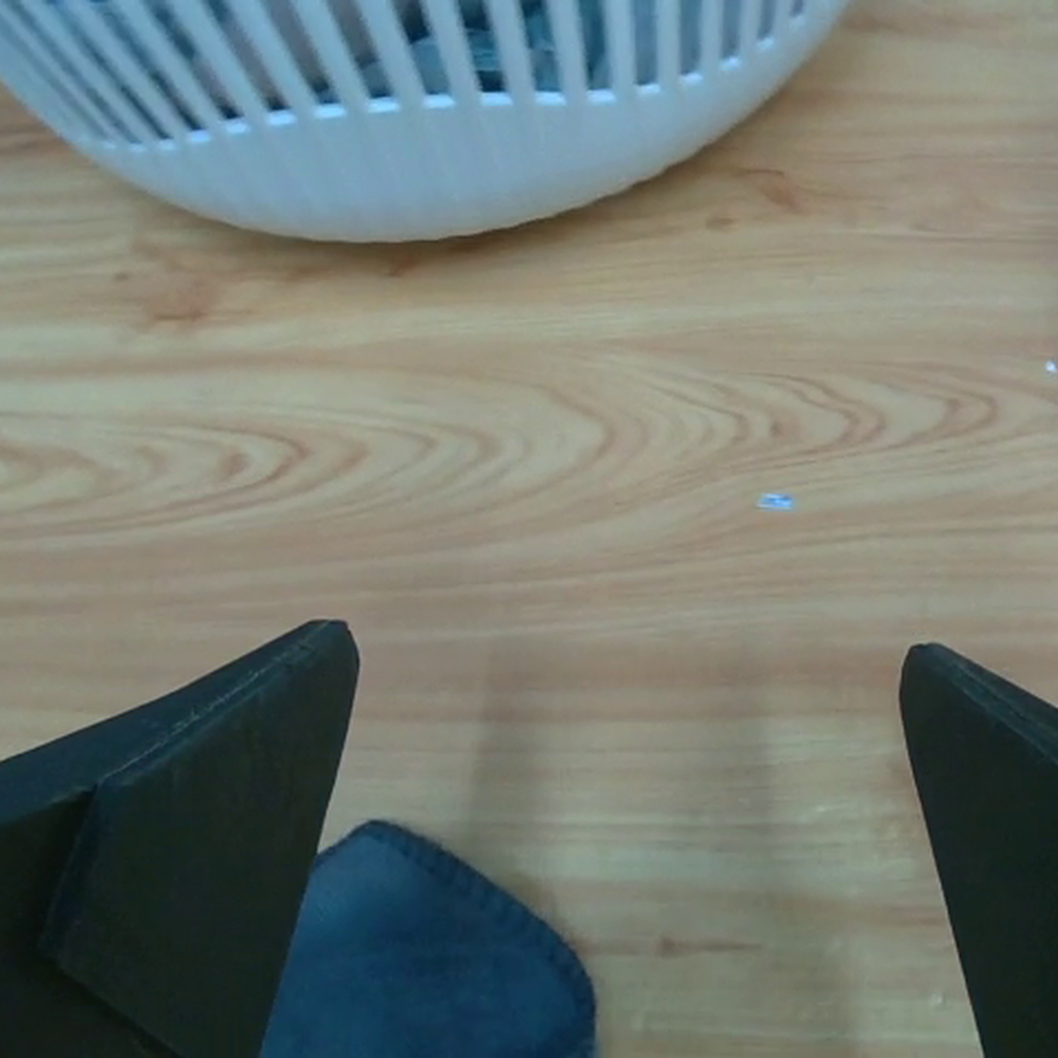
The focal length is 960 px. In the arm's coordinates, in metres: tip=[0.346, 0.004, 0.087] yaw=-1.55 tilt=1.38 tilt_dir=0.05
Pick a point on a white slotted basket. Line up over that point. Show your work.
White slotted basket: pixel (325, 120)
Spot straight below the gripper: (667, 780)
Offset right in the picture ≈ -0.071 m
Offset up in the picture ≈ 0.129 m
Picture right, in the arm's axes = (cos(yaw), sin(yaw)) = (cos(-1.55), sin(-1.55)) = (0.021, -1.000)
Picture up, in the arm's axes = (-sin(yaw), cos(yaw)) = (1.000, 0.021)
Move = offset right × picture right + offset up × picture up = -0.071 × (0.021, -1.000) + 0.129 × (1.000, 0.021) = (0.128, 0.074) m
New position = tip + move = (0.346, 0.004) + (0.128, 0.074) = (0.474, 0.078) m
Length of the move = √(0.128² + 0.074²) = 0.148 m
Already lined up (within 0.02 m)? 0.148 ≥ 0.02, so no
